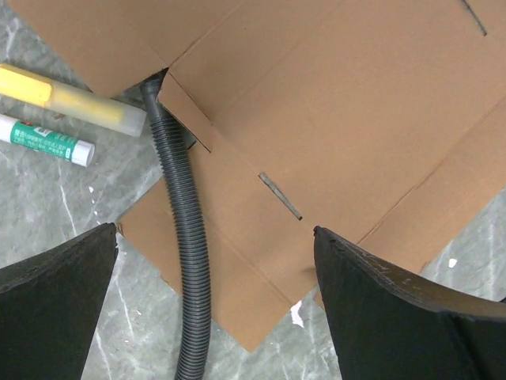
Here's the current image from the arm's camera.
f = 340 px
A curtain drawn across the picture starting from the left side would cover which first, the glue stick at (3,128) or the ribbed black hose at (166,128)?
Answer: The glue stick
Suppose the yellow marker at (17,83) is moved to where the ribbed black hose at (166,128) now sits. Which way does it go in the image, left or right?
Answer: Right
